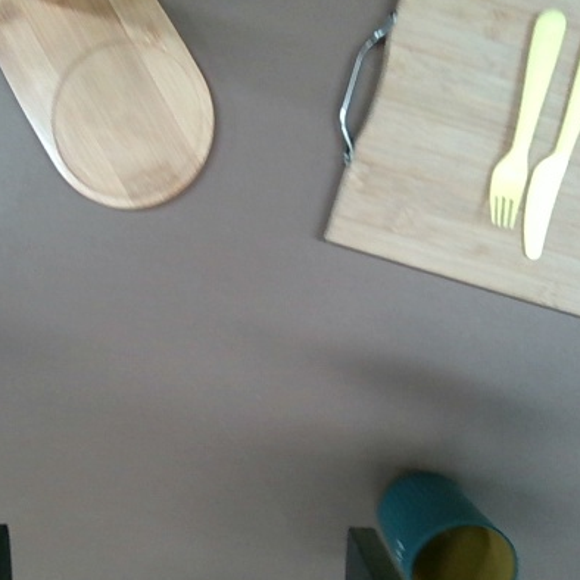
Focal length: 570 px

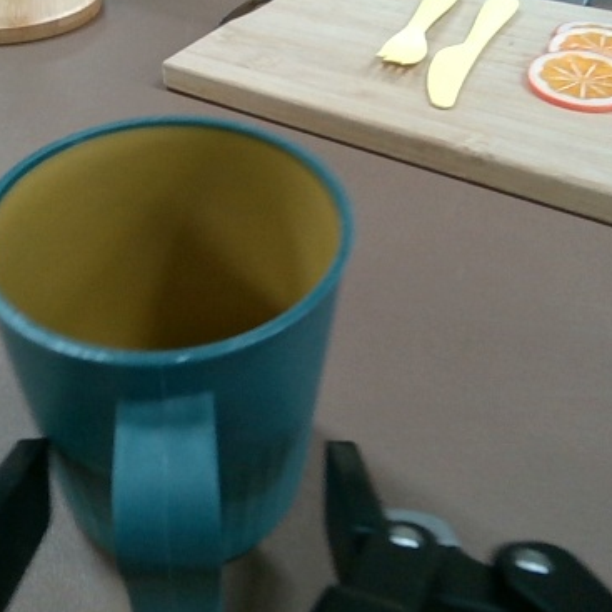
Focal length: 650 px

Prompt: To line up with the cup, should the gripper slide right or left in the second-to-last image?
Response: right

